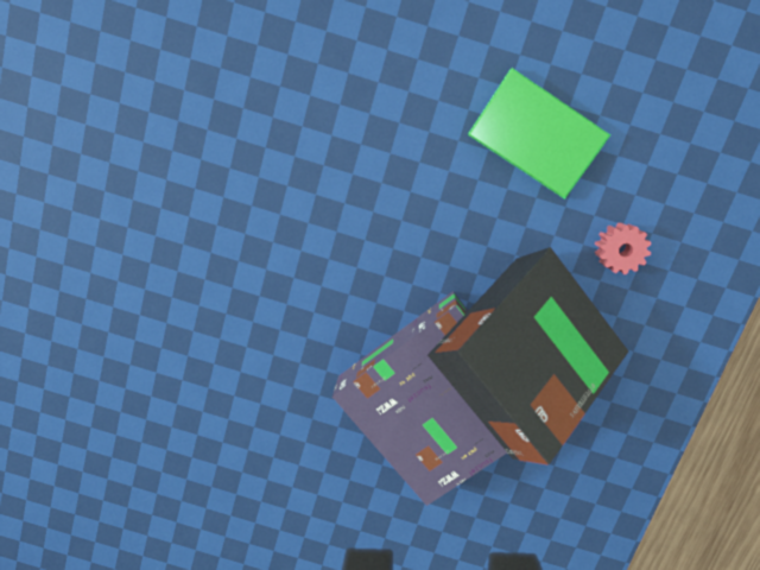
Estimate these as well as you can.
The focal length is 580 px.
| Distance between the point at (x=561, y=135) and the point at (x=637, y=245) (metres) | 0.072 |
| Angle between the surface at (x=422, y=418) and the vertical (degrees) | 90 |
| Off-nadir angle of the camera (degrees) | 14 |
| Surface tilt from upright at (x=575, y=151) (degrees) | 90 |
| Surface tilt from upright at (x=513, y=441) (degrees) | 37 |
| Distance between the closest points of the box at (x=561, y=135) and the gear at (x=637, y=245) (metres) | 0.030 |
